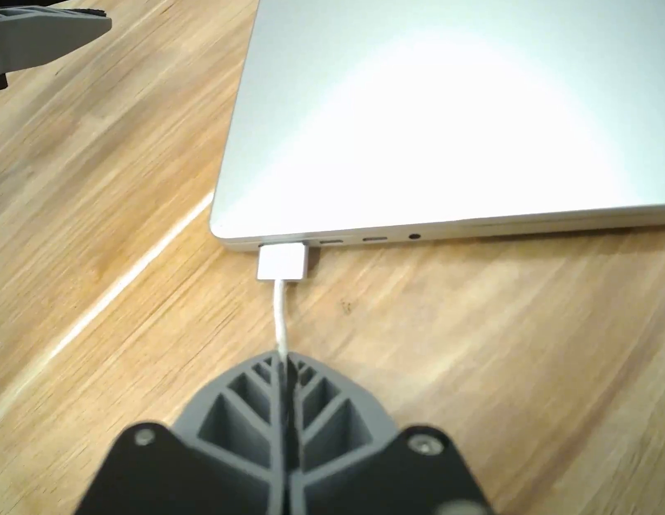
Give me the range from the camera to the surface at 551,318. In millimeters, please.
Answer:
121 mm.
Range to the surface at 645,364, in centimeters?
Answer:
10.9 cm.
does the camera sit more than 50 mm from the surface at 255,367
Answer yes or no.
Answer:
Yes.
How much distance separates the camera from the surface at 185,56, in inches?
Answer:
9.2 in.
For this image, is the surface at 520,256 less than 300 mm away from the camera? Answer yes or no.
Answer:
Yes.
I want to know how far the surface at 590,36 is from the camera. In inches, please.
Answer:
5.6 in.
